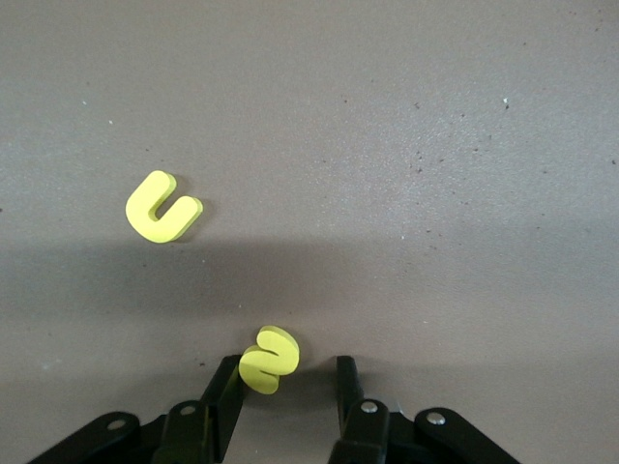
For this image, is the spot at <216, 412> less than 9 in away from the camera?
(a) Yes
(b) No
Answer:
a
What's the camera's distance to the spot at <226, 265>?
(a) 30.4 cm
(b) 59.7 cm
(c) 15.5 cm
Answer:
c
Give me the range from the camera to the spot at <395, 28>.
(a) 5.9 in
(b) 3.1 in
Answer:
a
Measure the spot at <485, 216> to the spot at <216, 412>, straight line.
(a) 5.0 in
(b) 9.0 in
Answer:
a
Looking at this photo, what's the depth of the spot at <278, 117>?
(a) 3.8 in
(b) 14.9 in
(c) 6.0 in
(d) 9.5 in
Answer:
c
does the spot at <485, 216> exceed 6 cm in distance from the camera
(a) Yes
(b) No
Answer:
a
